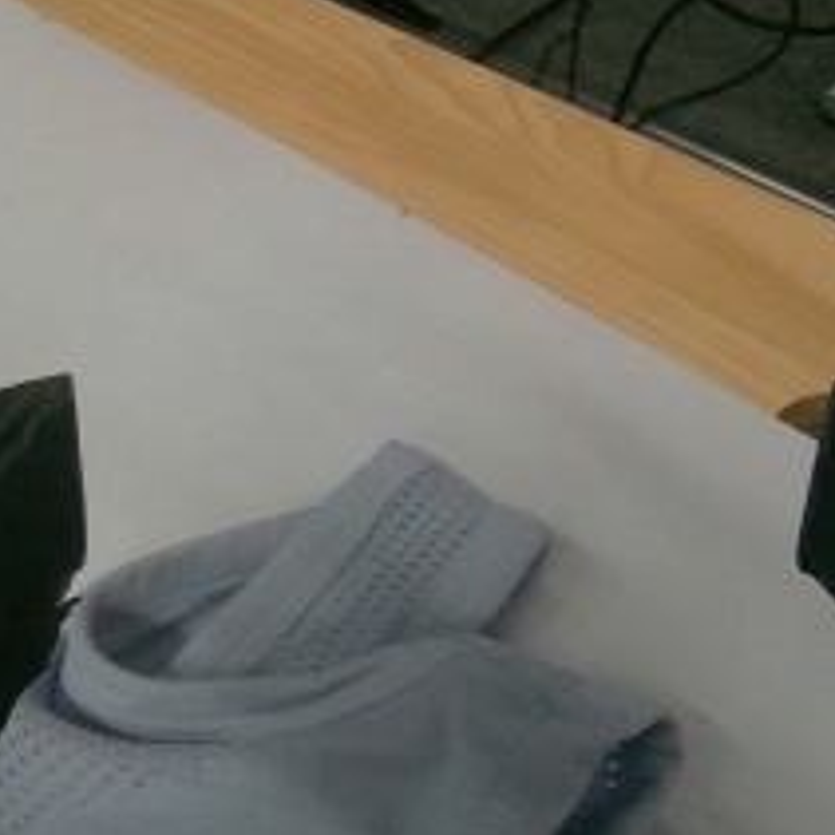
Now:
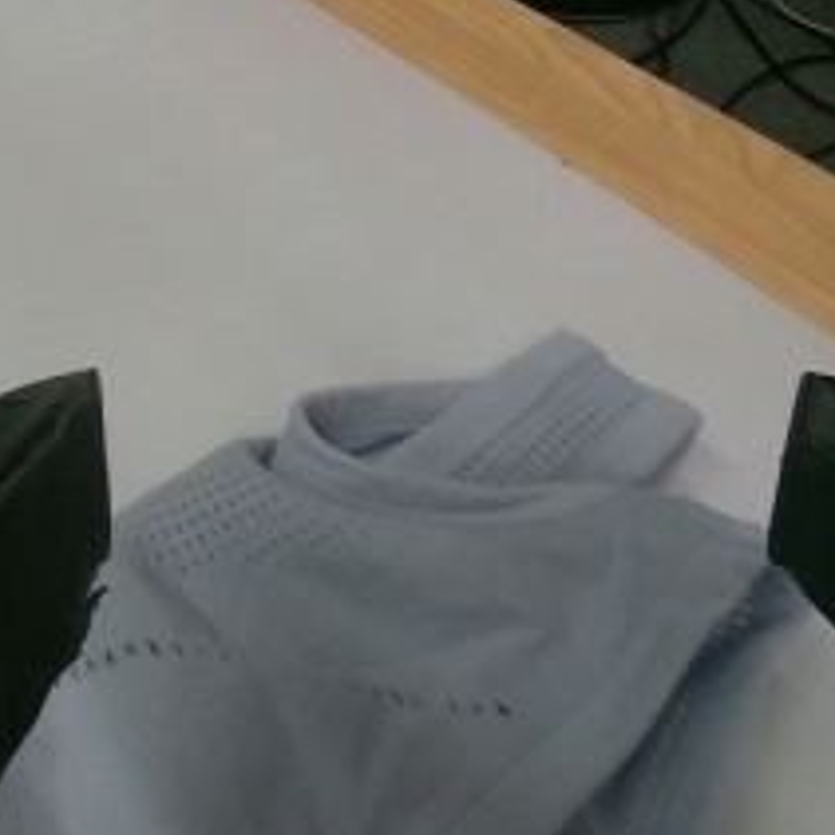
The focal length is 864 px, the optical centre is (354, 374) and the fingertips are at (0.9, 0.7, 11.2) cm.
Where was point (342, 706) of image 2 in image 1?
out of view
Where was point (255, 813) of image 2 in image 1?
out of view
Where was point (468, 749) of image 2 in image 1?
out of view
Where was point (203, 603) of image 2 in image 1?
out of view
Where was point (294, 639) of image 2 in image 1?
out of view
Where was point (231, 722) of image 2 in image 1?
out of view
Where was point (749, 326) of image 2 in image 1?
[613, 391]
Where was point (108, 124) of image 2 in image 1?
out of view
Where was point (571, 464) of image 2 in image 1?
[406, 614]
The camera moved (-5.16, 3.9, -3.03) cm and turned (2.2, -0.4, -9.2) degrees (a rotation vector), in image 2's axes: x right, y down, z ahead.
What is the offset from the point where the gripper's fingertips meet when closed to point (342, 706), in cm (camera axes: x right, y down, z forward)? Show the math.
In image 1: out of view, so can't triangulate
Estimated depth ≈ 18.8 cm
Right of the camera = (x − centre x) × depth / focal length = (342 − 354) × 18.8 / 864 = -0.3 cm
Down from the camera = (y − centre y) × depth / focal length = (706 − 374) × 18.8 / 864 = 7.2 cm
From the fingertips = (right, down, depth) − fingertips = (-0.3, 7.2, 18.8) − (0.9, 0.7, 11.2) = (-1.2, 6.5, 7.6) cm
If I closed now, would that point be between the fingertips? no
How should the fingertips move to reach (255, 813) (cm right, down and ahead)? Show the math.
In image 1: out of view, so can't triangulate
Estimated depth ≈ 17.4 cm
Right of the camera = (x − centre x) × depth / focal length = (255 − 354) × 17.4 / 864 = -2.0 cm
Down from the camera = (y − centre y) × depth / focal length = (813 − 374) × 17.4 / 864 = 8.8 cm
From the fingertips = (right, down, depth) − fingertips = (-2.0, 8.8, 17.4) − (0.9, 0.7, 11.2) = (-2.9, 8.1, 6.2) cm
If I closed now, would that point be between the fingertips? no
